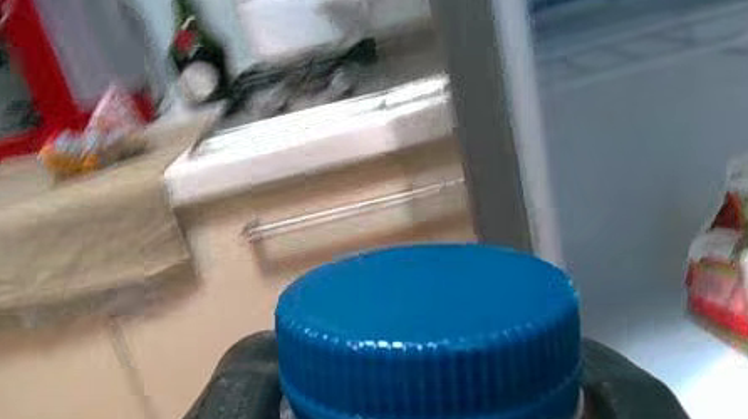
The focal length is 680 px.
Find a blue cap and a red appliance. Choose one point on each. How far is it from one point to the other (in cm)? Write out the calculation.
Blue cap: at (431, 356), depth ≈ 5.9 cm
Red appliance: at (54, 32), depth ≈ 91.1 cm
Offset across the image ≈ 55.2 cm
Depth offset = 91.1 - 5.9 = 85.2 cm
Straight-line distance = √(offset across the image² + depth offset²) = √(55.2² + 85.2²) = 101.5 cm
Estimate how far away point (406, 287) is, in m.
0.073
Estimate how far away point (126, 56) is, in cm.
104.6
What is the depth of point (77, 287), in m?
0.715
